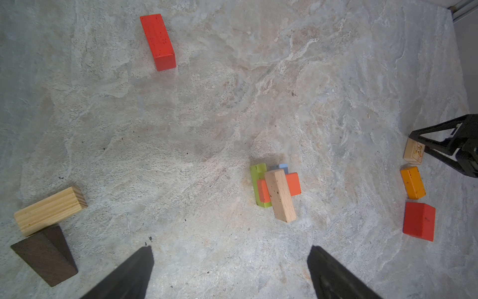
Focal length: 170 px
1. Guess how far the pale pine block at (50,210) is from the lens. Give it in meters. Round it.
The depth is 0.20m.
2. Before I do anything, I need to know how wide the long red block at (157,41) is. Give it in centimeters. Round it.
Maybe 3cm.
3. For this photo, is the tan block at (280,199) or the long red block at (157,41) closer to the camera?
the tan block
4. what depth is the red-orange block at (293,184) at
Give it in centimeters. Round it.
Close to 24cm.
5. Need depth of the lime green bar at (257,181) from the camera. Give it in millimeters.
About 240mm from the camera.
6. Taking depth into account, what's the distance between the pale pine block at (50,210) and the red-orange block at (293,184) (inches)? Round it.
The distance is about 12in.
